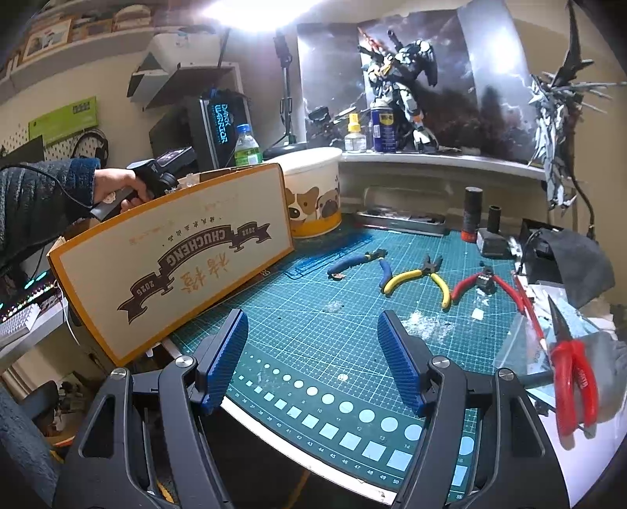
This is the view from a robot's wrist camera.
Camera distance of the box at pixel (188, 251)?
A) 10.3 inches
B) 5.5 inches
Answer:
A
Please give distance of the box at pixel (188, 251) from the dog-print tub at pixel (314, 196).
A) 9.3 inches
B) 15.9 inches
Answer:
A
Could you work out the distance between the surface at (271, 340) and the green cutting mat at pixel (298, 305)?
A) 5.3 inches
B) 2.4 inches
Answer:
B
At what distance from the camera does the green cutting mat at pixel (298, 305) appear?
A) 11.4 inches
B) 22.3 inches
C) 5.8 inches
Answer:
A
